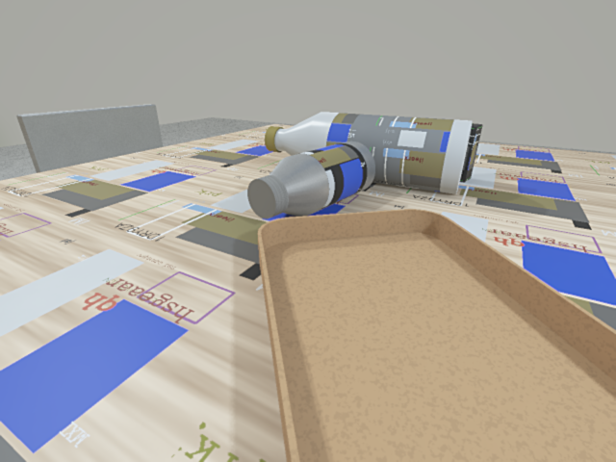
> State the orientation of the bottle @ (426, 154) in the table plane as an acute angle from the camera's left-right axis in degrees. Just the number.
26
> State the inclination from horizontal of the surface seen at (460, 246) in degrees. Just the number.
90
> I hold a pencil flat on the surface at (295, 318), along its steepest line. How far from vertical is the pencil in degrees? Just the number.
90
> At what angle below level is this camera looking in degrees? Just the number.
25
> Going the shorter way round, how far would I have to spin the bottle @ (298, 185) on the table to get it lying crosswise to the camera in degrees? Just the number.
50
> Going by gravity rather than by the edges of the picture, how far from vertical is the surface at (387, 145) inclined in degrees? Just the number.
19
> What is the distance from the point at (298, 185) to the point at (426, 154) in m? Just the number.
0.133
